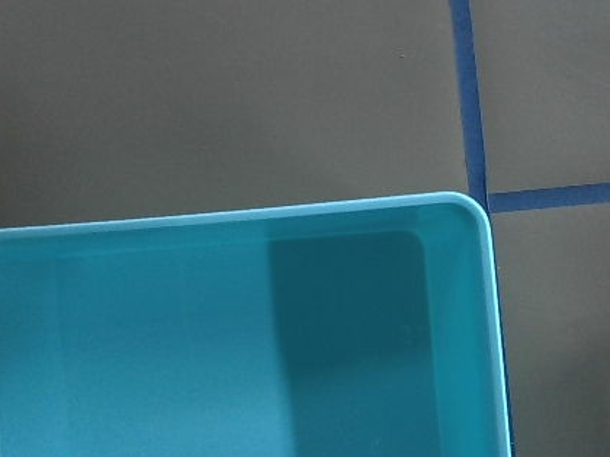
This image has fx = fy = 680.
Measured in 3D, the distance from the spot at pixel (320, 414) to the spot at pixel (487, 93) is 18.5 cm.
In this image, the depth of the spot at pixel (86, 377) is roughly 34.7 cm.
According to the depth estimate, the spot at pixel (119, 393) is 34.6 cm from the camera.
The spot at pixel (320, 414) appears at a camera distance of 34.2 cm.
